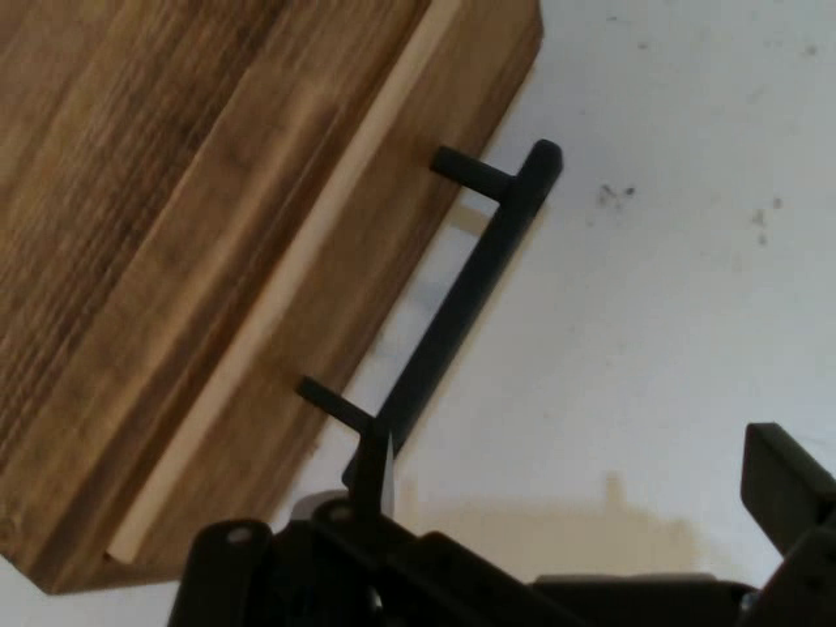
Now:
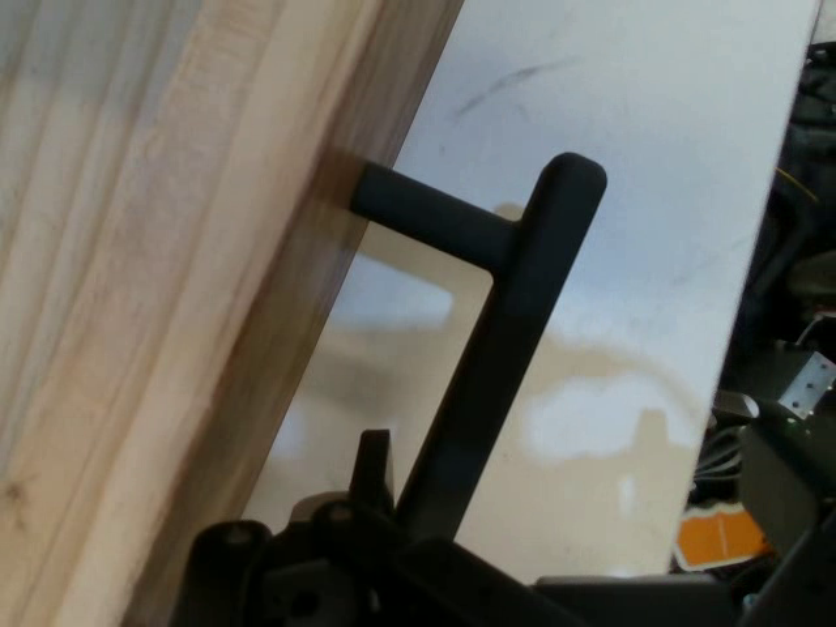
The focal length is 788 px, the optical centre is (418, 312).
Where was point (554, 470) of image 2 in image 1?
out of view
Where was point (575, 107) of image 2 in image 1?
out of view
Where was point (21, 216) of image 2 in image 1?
[708, 409]
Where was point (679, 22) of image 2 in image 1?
out of view
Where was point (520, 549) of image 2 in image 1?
out of view
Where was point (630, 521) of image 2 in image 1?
out of view
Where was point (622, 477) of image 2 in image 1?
out of view
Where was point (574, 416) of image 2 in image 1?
out of view
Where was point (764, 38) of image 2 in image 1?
out of view
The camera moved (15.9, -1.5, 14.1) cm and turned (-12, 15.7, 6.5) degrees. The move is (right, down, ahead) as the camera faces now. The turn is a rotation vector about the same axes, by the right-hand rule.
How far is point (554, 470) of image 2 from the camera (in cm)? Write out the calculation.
Match in image 1: out of view, so can't triangulate
Depth ≈ 25.2 cm
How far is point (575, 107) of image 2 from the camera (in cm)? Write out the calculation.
Match in image 1: out of view, so can't triangulate
Depth ≈ 25.6 cm
